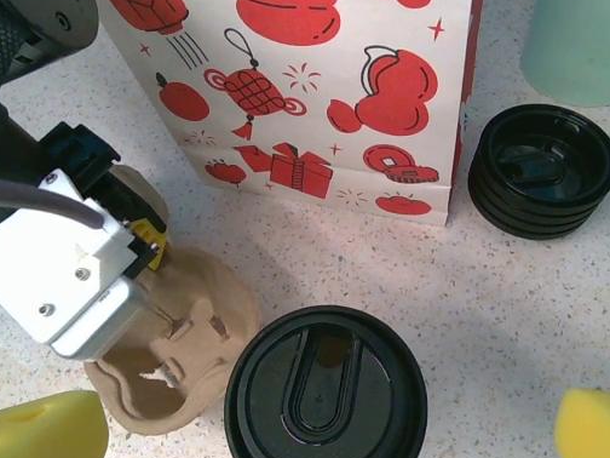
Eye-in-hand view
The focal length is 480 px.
[request] Less than 100 millimetres from the camera: is that where the round black lid at x=324, y=407 is?
[reply] No
[request] Compared with the spot at x=605, y=211, is the spot at x=494, y=66 closer to the camera?
[reply] No
